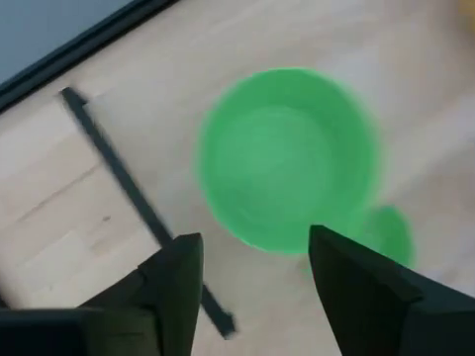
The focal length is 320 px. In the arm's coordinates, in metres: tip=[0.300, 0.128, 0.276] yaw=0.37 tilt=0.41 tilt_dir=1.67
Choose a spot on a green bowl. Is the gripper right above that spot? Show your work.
Green bowl: pixel (287, 158)
Where the gripper would land: (216, 214)
Offset right in the picture ≈ 0.057 m
Offset up in the picture ≈ 0.044 m
Picture right, in the arm's axes = (cos(yaw), sin(yaw)) = (cos(0.37), sin(0.37)) = (0.932, 0.362)
Picture up, in the arm's axes = (-sin(yaw), cos(yaw)) = (-0.362, 0.932)
Move = offset right · picture right + offset up · picture up = 0.057 · (0.932, 0.362) + 0.044 · (-0.362, 0.932) = (0.037, 0.062) m
Target = tip + move = (0.300, 0.128) + (0.037, 0.062) = (0.337, 0.190) m
Distance to move = √(0.037² + 0.062²) = 0.072 m
Lined up (within 0.02 m)? 0.072 ≥ 0.02, so no
